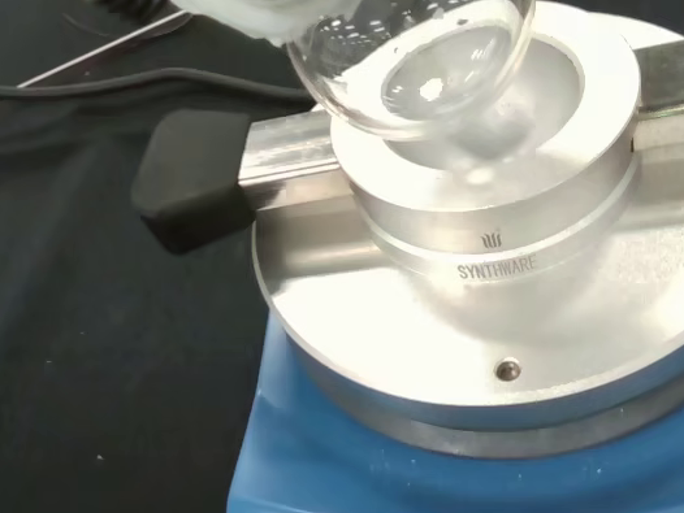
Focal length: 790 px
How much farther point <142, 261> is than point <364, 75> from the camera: 8.6in.
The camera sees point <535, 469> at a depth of 7.8in.
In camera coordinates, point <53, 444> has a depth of 12.9in.
